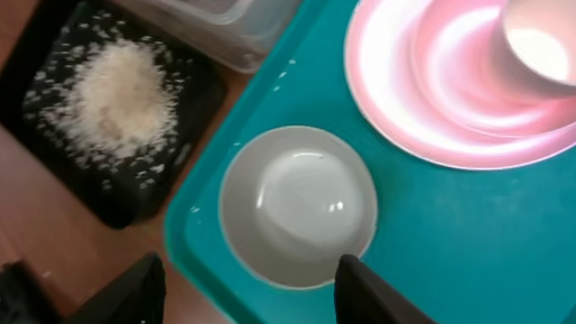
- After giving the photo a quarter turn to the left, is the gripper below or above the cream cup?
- Below
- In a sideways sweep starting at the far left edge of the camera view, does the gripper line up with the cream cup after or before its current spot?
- After
